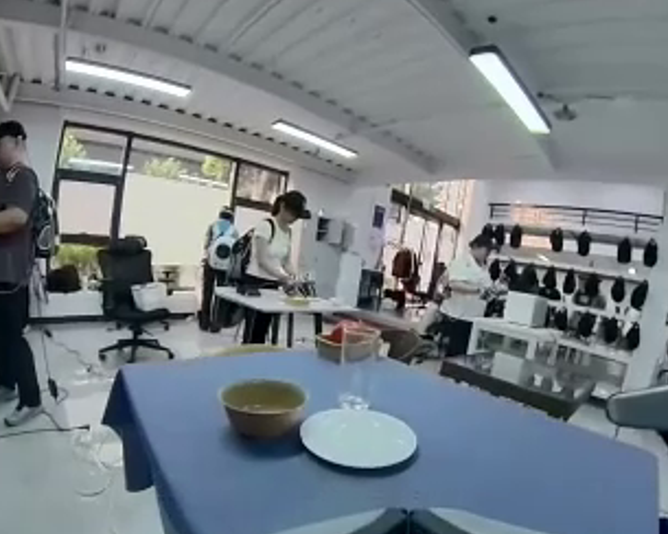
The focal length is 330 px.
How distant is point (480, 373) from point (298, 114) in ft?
13.486

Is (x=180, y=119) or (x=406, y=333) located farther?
(x=180, y=119)

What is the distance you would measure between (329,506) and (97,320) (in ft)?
15.647

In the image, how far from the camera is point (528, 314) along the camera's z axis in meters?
2.343

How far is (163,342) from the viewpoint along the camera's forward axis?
138.90 inches

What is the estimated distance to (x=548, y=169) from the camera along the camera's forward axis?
12.553 feet

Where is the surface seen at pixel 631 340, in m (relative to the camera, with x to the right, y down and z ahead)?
(2.891, 0.578, 2.377)

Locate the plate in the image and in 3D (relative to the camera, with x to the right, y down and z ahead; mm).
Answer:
[360,436], at (28, 219, 392)

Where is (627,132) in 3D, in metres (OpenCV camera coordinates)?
(2.825, -1.571, 2.566)

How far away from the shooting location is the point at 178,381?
0.545m

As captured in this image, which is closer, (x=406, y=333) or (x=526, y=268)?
(x=406, y=333)

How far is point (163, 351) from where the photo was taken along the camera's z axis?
3.126m

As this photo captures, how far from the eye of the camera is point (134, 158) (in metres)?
4.537

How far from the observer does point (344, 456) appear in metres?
0.339

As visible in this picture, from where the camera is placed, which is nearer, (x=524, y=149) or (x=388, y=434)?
(x=388, y=434)

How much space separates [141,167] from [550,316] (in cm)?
558.0

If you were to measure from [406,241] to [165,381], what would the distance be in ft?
18.707

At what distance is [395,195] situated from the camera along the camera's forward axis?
19.563ft
